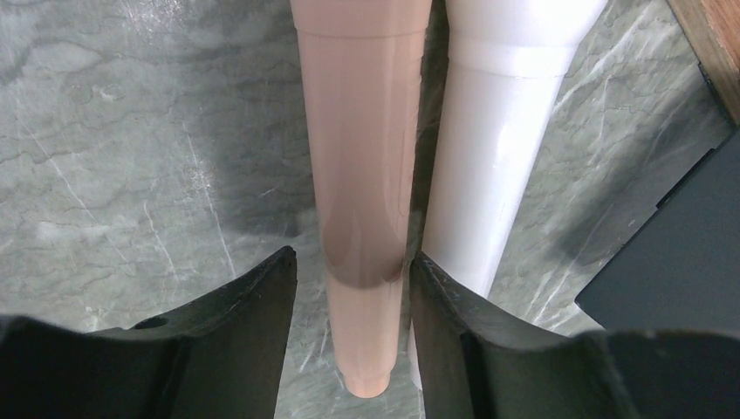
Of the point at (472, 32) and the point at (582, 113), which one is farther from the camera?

the point at (582, 113)

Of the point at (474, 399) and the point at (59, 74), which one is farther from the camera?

the point at (59, 74)

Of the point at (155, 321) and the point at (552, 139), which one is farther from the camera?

the point at (552, 139)

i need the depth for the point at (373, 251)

12.9cm

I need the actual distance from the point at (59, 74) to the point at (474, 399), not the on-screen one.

13.9cm

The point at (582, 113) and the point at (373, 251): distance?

11.2cm

